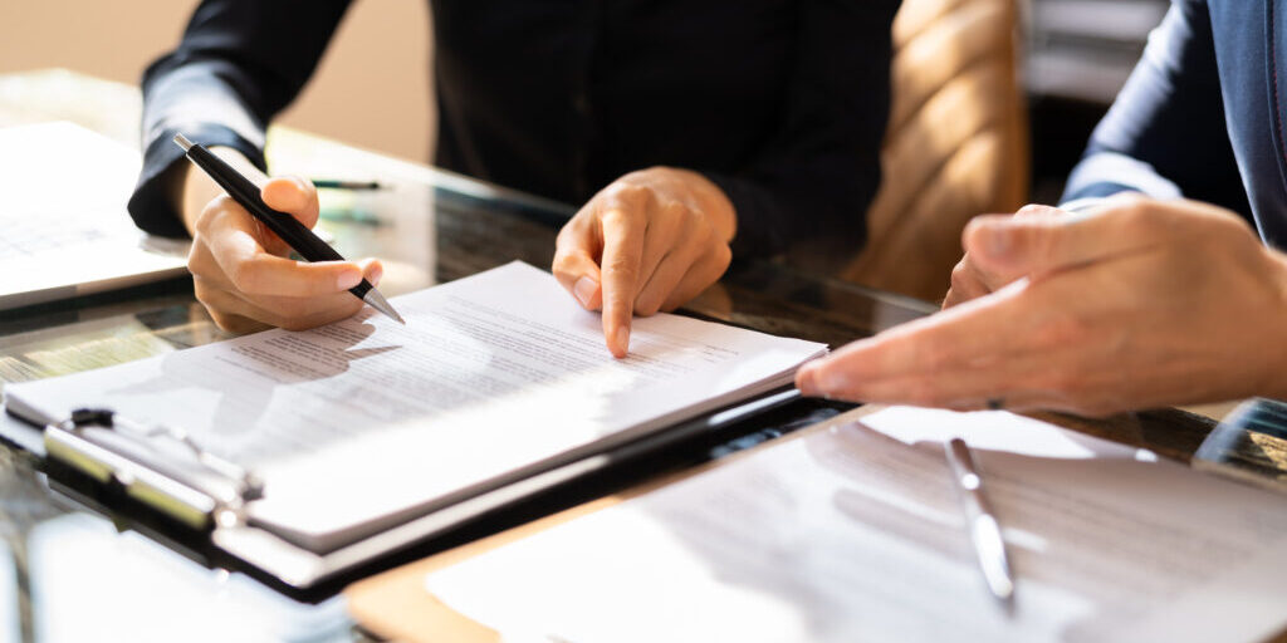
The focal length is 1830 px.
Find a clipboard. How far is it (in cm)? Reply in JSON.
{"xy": [216, 490], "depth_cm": 68.3}
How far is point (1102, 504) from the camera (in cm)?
69.3
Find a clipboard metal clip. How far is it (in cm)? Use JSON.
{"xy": [156, 466], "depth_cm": 70.1}
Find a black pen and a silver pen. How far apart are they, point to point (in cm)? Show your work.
Black pen: at (279, 221), depth ≈ 89.1 cm
Silver pen: at (980, 521), depth ≈ 67.0 cm
Offset across the image ≈ 32.5 cm
Depth offset = 89.1 - 67.0 = 22.1 cm
Total distance = √(offset across the image² + depth offset²) = √(32.5² + 22.1²) = 39.3 cm
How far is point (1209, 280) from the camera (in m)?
0.698
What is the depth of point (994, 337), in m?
0.709
